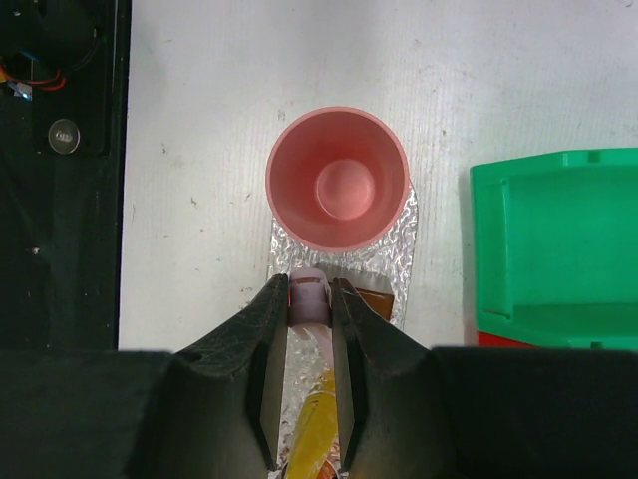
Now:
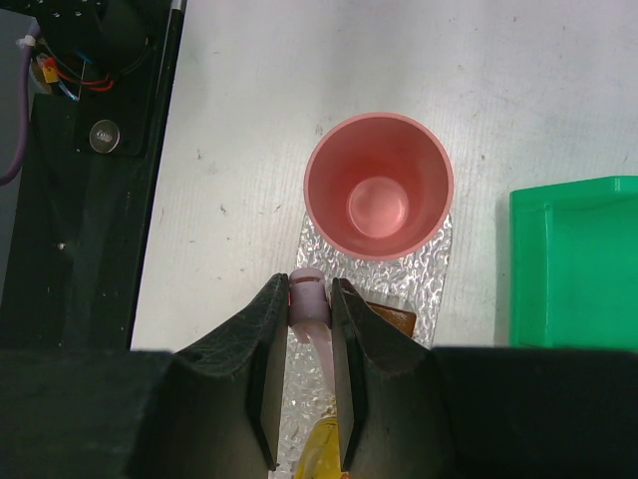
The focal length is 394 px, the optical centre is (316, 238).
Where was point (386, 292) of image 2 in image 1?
[358, 270]
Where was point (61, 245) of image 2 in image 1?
[35, 250]
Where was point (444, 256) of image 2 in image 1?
[411, 232]
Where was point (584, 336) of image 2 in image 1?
[544, 297]
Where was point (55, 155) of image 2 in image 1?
[15, 158]
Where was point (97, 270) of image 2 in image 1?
[75, 272]
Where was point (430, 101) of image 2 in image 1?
[389, 78]
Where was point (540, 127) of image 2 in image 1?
[498, 98]
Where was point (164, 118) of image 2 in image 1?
[124, 113]
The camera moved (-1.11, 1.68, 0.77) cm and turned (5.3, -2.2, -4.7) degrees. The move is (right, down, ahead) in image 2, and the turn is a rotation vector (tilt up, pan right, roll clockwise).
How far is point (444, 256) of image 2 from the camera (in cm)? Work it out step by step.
Same point in image 1: (411, 232)
Lens distortion: small
Without the rotation = (411, 232) rotated by (-5.3, 2.2, 4.7) degrees = (426, 277)
Disparity in y = 277 - 256 = 21 px
Pixels from centre = 277 - 238 = 39 px
Depth = (focal length · move down - pixels from centre · move ahead) / disparity = (394 · 1.68 - 39 · 0.77) / 21 = (661.92 - 30.03) / 21 = 631.89 / 21 = 30.1 cm
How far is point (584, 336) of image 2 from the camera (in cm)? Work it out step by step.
Same point in image 1: (544, 297)
Lens distortion: small
Without the rotation = (544, 297) rotated by (-5.3, 2.2, 4.7) degrees = (562, 357)
Disparity in x = 562 - 584 = -22 px
Pixels from centre = 562 - 316 = 246 px
Depth = (focal length · move right - pixels from centre · move ahead) / disparity = (394 · (-1.11) - 246 · 0.77) / (-22) = (-437.34 - 189.42) / (-22) = -626.76 / (-22) = 28.5 cm
